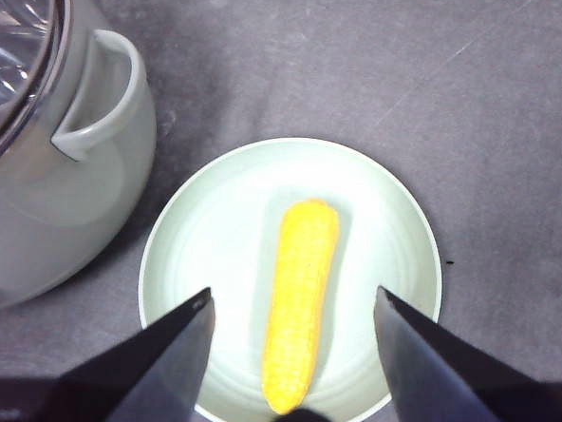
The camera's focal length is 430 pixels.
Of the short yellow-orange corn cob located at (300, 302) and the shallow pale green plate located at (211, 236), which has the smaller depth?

The short yellow-orange corn cob

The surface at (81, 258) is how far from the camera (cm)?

29.2 centimeters

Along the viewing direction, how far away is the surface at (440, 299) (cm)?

29.2 centimeters

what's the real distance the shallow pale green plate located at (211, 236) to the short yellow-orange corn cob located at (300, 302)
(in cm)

9.4 centimeters

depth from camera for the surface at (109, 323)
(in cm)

31.4 centimeters

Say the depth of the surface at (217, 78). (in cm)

37.6 centimeters

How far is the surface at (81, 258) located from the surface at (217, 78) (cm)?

18.6 centimeters

